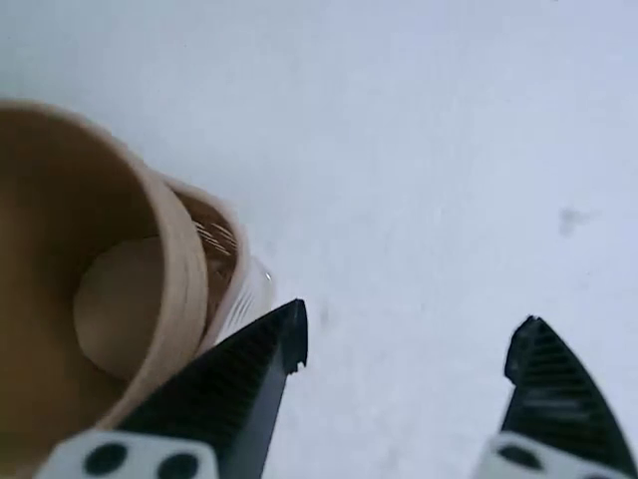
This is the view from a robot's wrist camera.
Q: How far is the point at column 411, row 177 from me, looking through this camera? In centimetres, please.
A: 28.1 centimetres
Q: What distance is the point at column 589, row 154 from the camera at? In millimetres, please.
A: 291 millimetres
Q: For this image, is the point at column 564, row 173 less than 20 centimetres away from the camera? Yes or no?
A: no
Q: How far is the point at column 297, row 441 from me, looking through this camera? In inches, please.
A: 10.0 inches
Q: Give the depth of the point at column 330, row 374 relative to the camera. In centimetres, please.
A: 26.0 centimetres
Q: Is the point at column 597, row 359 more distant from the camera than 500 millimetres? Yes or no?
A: no
